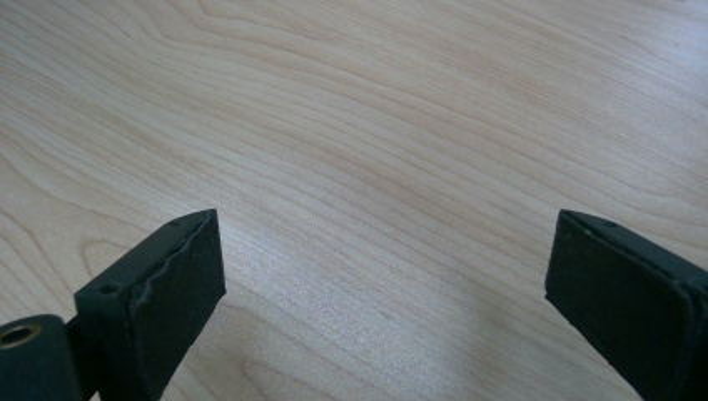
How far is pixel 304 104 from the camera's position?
154 mm

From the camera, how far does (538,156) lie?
14.6 centimetres

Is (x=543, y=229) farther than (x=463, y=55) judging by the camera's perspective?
No

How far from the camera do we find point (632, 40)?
0.188 metres

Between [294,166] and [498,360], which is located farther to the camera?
[294,166]

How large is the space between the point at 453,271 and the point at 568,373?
43mm

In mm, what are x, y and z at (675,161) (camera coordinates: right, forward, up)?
(132, 148, 16)

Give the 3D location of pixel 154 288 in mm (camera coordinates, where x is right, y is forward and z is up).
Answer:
(-34, 61, -15)

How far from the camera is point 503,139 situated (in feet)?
0.490

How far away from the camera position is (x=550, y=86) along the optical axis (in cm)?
16.7

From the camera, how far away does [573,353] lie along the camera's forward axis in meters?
0.108

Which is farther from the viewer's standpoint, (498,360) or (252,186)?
(252,186)

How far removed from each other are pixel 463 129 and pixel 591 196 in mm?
55

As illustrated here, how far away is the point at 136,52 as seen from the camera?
0.542ft

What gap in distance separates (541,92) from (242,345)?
0.160 m

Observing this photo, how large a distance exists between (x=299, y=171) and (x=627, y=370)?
10.8cm

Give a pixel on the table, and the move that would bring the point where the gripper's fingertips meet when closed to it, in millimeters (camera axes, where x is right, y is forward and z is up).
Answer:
[376,101], offset (1, 44, 49)

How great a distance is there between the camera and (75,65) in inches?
6.27
